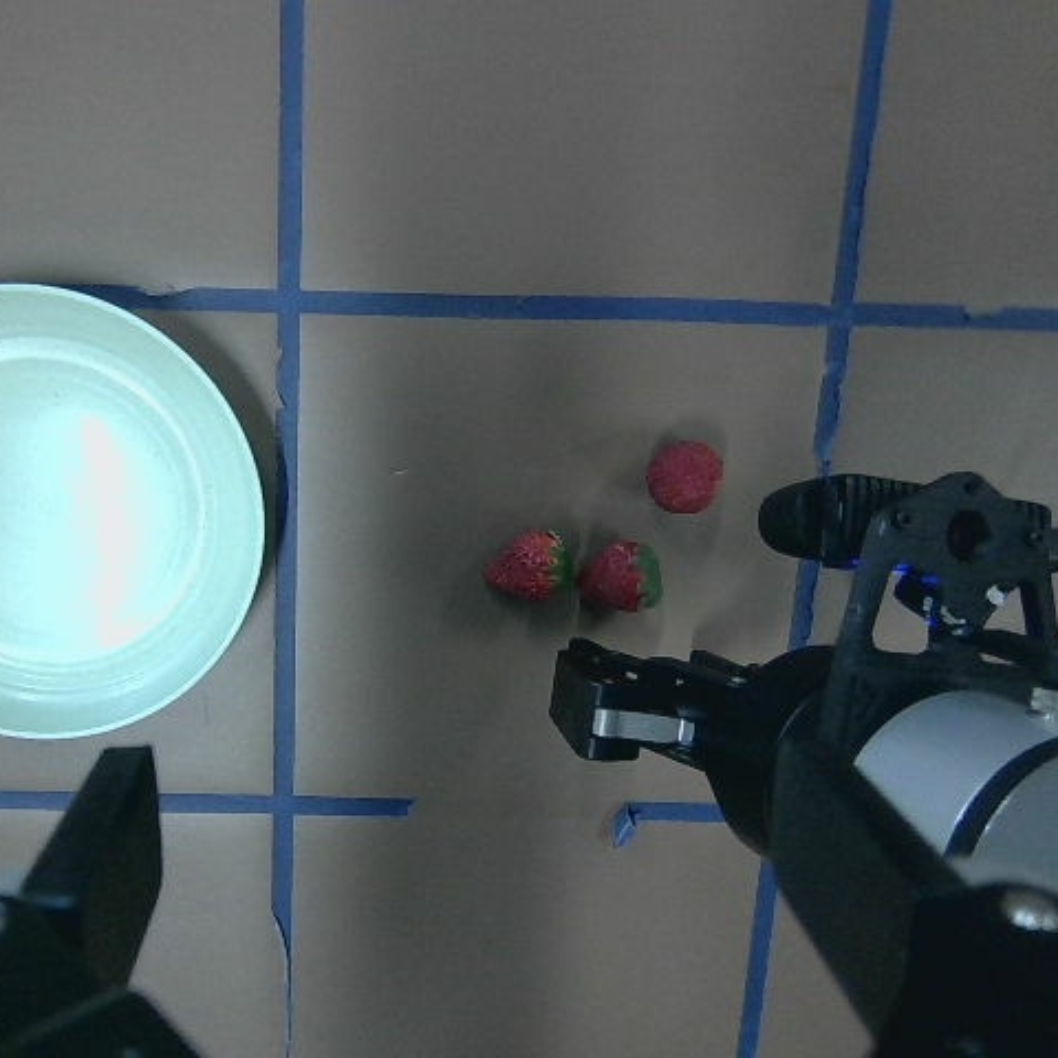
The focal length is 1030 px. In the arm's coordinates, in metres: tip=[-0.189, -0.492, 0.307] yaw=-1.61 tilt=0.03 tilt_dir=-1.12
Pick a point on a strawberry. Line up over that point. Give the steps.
Strawberry: at (532, 567)
Going straight down, the gripper lands at: (414, 481)
Gap right in the picture: about 0.048 m
Gap up in the picture: about -0.034 m
Picture right, in the arm's axes = (cos(yaw), sin(yaw)) = (cos(-1.61), sin(-1.61)) = (-0.039, -0.999)
Picture up, in the arm's axes = (-sin(yaw), cos(yaw)) = (0.999, -0.039)
Move = gap right * picture right + gap up * picture up = 0.048 * (-0.039, -0.999) + (-0.034) * (0.999, -0.039) = (-0.036, -0.047) m
Goal = tip + move = (-0.189, -0.492) + (-0.036, -0.047) = (-0.225, -0.539) m
Length of the move = sqrt((-0.036)^2 + (-0.047)^2) = 0.059 m
Lined up to begin with (within 0.02 m)? 0.059 >= 0.02, so no
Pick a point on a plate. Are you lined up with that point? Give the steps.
Plate: at (31, 505)
Going straight down, the gripper lands at: (414, 481)
Gap right in the picture: about -0.168 m
Gap up in the picture: about -0.008 m
Picture right, in the arm's axes = (cos(yaw), sin(yaw)) = (cos(-1.61), sin(-1.61)) = (-0.039, -0.999)
Picture up, in the arm's axes = (-sin(yaw), cos(yaw)) = (0.999, -0.039)
Move = gap right * picture right + gap up * picture up = -0.168 * (-0.039, -0.999) + (-0.008) * (0.999, -0.039) = (-0.001, 0.168) m
Goal = tip + move = (-0.189, -0.492) + (-0.001, 0.168) = (-0.190, -0.324) m
Length of the move = sqrt((-0.001)^2 + 0.168^2) = 0.168 m
Lined up (within 0.02 m)? 0.168 >= 0.02, so no
